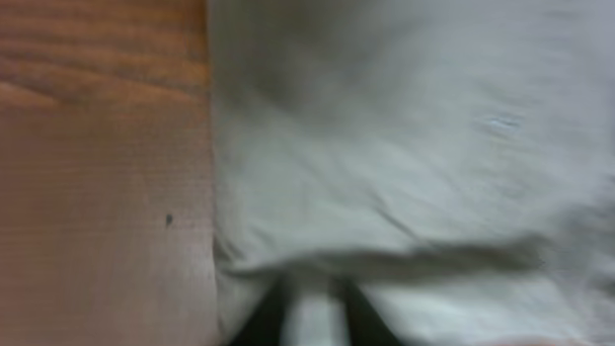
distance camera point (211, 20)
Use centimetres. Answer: The depth is 18 cm.
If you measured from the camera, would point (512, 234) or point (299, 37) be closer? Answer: Going with point (299, 37).
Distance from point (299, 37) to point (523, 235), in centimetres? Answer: It comes to 21 cm.
